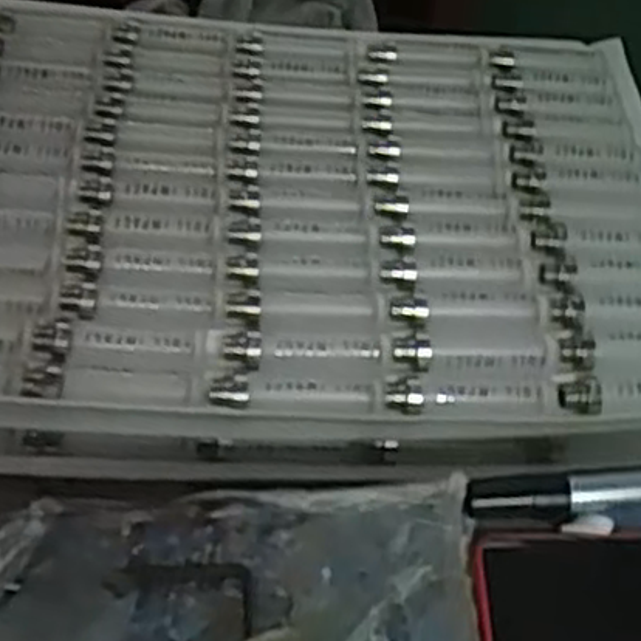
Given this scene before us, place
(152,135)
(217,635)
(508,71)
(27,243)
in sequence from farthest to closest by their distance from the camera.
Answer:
1. (508,71)
2. (152,135)
3. (27,243)
4. (217,635)

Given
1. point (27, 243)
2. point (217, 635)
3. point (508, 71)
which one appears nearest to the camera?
point (217, 635)

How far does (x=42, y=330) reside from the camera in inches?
21.95

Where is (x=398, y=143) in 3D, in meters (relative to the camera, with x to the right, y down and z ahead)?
(0.050, -0.113, 0.683)

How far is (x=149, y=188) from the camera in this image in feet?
2.060

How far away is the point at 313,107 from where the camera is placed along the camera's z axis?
704 mm

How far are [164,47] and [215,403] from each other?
296 millimetres

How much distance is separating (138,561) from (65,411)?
0.410 ft

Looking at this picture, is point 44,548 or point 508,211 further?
point 508,211

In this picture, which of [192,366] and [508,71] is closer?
[192,366]

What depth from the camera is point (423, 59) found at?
0.755 metres

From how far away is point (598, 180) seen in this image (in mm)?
668

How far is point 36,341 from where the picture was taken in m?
0.553

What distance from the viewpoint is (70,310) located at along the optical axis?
567mm

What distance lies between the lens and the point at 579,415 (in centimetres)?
54.3

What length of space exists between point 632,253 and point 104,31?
0.385m

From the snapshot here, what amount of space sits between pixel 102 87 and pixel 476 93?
24.9 cm

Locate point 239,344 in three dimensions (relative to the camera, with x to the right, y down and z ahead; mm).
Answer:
(-41, 11, 562)

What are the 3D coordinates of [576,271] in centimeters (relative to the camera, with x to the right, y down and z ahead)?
(14.4, -2.8, 60.6)

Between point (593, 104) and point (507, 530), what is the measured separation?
0.382 metres

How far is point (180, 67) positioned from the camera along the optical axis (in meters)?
0.717

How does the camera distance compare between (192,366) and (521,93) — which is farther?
(521,93)

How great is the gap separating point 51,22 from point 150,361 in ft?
1.017
